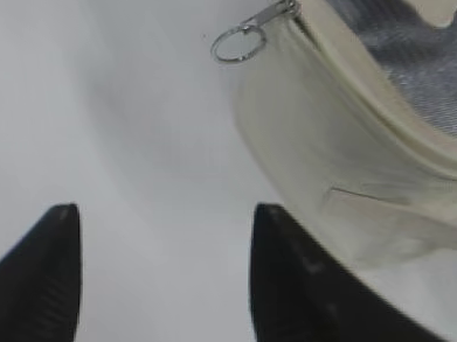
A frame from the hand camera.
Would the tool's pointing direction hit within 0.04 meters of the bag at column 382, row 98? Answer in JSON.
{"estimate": false}
